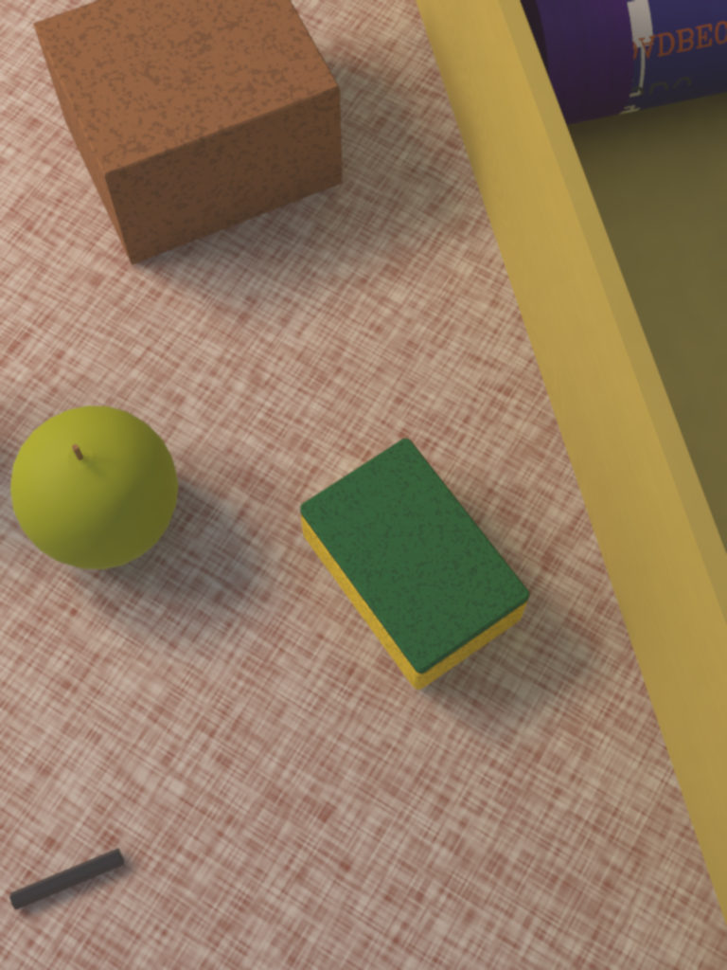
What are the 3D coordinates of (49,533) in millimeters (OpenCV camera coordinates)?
(-124, 19, 525)

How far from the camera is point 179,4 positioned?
0.595 meters

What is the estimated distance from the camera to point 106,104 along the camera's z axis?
0.574 meters

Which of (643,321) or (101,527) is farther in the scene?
(643,321)

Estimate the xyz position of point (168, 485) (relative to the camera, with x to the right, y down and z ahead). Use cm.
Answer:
(-8.0, 0.0, 53.9)

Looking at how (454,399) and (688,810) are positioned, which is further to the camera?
(454,399)

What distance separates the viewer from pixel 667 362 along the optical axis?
0.604 metres

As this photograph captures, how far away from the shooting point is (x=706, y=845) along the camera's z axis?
1.693 feet

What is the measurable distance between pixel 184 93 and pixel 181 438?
15.0 cm

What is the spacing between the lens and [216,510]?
1.904ft

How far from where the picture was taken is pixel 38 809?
0.531 m

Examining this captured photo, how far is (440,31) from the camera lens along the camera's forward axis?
25.51 inches

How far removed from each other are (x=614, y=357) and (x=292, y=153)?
7.88 inches

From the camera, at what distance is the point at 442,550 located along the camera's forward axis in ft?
1.763

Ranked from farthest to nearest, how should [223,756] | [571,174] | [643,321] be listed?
[643,321] → [223,756] → [571,174]

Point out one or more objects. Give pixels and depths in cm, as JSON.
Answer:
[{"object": "box", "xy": [193, 112], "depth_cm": 57.3}]

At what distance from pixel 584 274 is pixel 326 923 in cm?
26.9

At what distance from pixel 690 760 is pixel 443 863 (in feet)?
0.344
